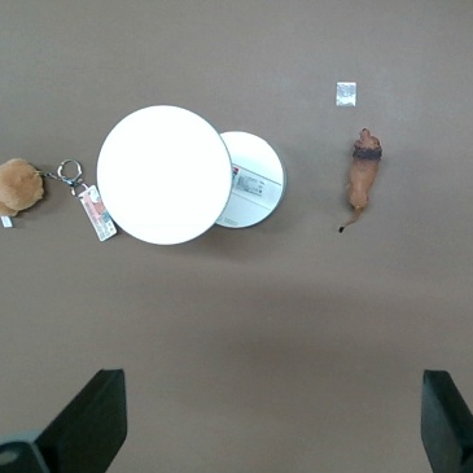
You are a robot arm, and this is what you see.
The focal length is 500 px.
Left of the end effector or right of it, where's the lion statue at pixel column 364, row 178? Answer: Easy: right.
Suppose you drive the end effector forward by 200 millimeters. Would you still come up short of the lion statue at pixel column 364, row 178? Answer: yes
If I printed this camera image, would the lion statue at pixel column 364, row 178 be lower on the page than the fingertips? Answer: No.
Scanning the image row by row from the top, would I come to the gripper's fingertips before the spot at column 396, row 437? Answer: Yes.
